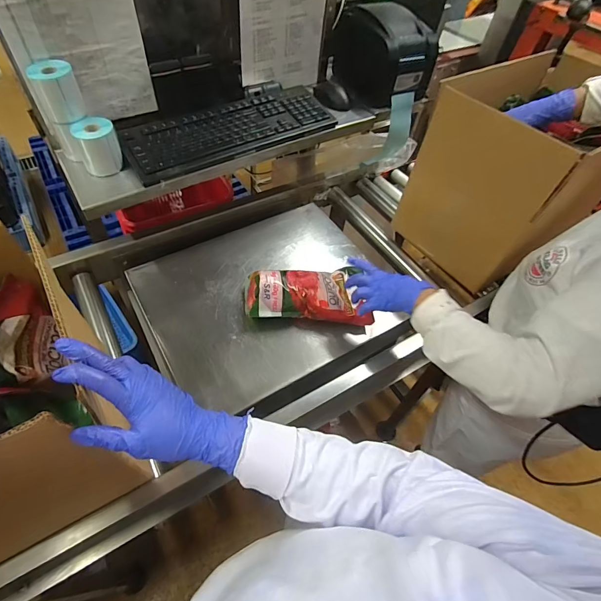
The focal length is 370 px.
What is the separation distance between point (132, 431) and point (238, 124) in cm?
64.4

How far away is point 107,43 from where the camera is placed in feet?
2.111

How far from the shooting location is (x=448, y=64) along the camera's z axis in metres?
1.812

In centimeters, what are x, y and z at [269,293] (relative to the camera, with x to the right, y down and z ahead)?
(-6.4, -1.2, 71.2)

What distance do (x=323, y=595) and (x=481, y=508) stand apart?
138mm

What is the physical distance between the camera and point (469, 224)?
814mm

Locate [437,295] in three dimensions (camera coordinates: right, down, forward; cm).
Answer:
(21.6, -0.7, 60.6)

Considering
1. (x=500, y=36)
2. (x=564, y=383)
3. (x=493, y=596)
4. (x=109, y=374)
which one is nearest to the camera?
(x=493, y=596)

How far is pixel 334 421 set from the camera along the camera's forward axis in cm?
147.9

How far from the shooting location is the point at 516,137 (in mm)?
643

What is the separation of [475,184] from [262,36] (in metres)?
0.542

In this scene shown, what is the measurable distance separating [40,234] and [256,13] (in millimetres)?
1852

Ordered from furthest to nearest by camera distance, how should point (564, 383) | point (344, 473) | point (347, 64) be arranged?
point (347, 64) > point (564, 383) > point (344, 473)

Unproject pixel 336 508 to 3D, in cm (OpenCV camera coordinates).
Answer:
(3.3, 20.1, 35.3)

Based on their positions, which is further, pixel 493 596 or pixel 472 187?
pixel 472 187

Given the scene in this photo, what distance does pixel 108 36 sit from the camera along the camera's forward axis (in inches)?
25.03

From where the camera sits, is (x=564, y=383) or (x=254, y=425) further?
(x=564, y=383)

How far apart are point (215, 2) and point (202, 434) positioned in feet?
4.331

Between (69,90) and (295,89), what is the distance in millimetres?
473

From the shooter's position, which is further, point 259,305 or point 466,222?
point 466,222

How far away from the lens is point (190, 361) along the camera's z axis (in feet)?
2.252

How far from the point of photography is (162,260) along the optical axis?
2.769 ft

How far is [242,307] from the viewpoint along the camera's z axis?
0.768 metres
